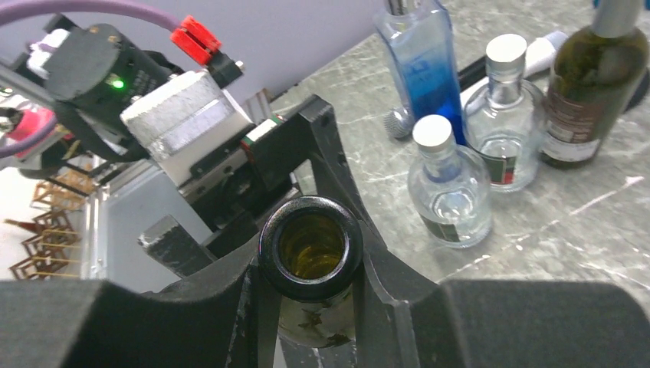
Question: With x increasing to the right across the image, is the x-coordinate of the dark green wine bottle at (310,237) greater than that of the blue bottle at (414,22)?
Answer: no

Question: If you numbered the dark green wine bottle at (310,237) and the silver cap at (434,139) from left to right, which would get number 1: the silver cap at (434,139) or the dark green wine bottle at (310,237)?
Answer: the dark green wine bottle

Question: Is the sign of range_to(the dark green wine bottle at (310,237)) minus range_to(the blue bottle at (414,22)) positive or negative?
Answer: negative

